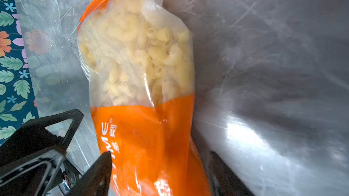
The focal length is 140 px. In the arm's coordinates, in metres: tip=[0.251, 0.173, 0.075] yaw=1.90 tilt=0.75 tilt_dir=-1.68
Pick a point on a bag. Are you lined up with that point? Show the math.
Bag: at (143, 142)
Spot straight below the gripper: (175, 142)
Gap right in the image ~ -0.025 m
Gap up in the image ~ -0.005 m
Image right, in the arm's axes = (cos(yaw), sin(yaw)) = (cos(1.90), sin(1.90)) = (-0.323, 0.946)
Image up, in the arm's axes = (-sin(yaw), cos(yaw)) = (-0.946, -0.323)
Move = gap right * image right + gap up * image up = -0.025 * (-0.323, 0.946) + (-0.005) * (-0.946, -0.323) = (0.013, -0.022) m
Goal = tip + move = (0.251, 0.173) + (0.013, -0.022) = (0.264, 0.151) m
Distance to move = sqrt(0.013**2 + (-0.022)**2) = 0.026 m
Lined up (within 0.02 m)? 0.026 >= 0.02, so no
